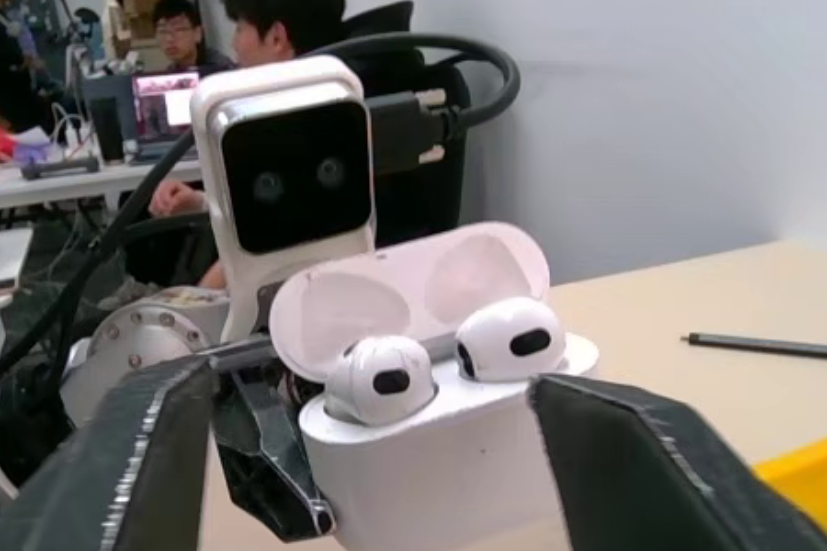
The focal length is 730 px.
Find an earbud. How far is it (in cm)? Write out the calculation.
Pixel: (513, 340)
Edge pixels: (458, 339), (565, 339)
Span in the image = 565 − 458 = 107 px
Actual span ≈ 2.1 cm
Depth = focal length × actual span / span in the image = 730 × 2.1 / 107 = 14.3 cm
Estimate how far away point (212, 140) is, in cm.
19.0
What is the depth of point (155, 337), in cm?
27.9
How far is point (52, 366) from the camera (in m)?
0.296
